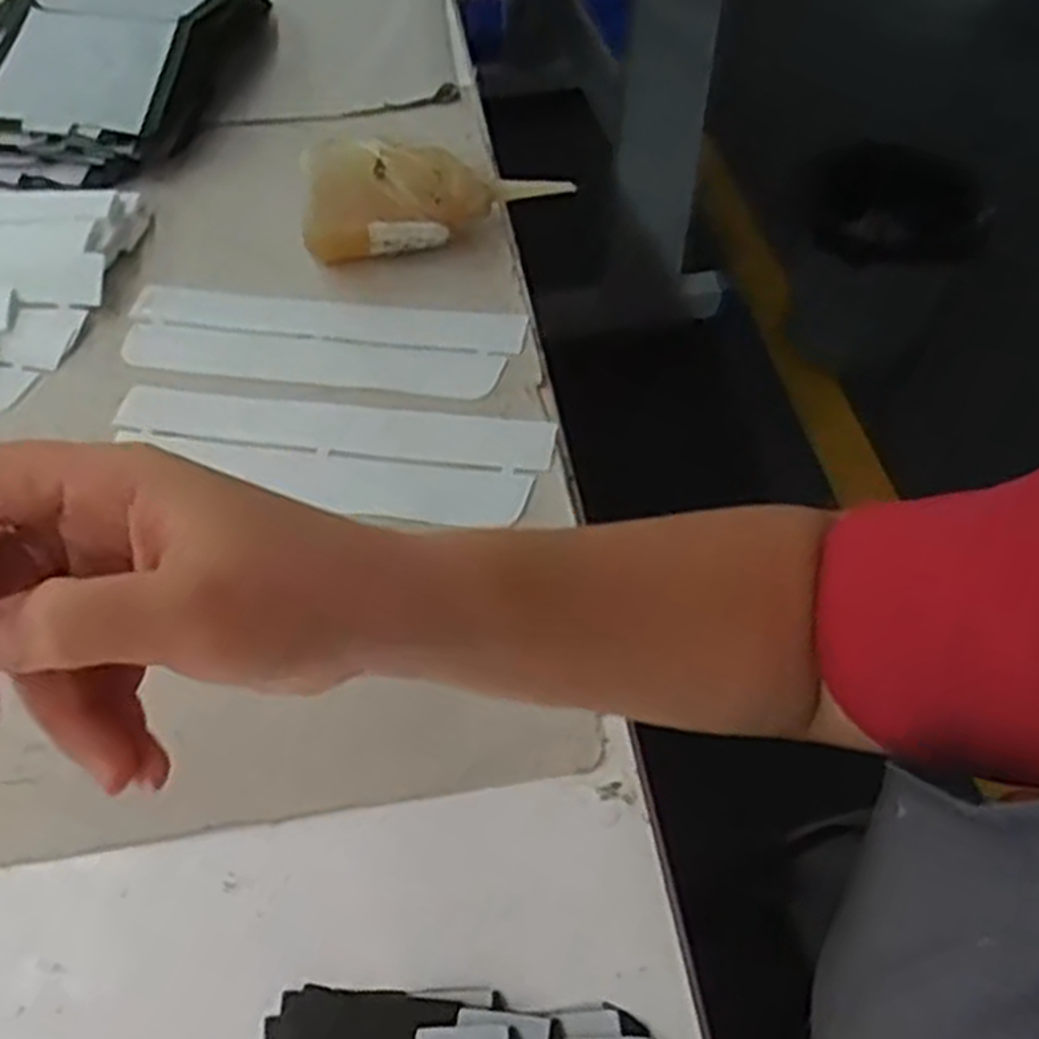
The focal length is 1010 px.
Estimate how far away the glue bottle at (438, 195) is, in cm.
61.2
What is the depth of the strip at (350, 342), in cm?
57.7
